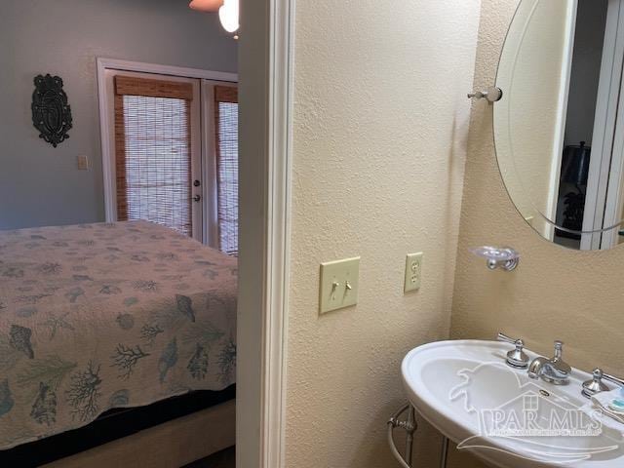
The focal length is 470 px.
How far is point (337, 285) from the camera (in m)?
0.993
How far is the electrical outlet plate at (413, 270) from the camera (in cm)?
118.4
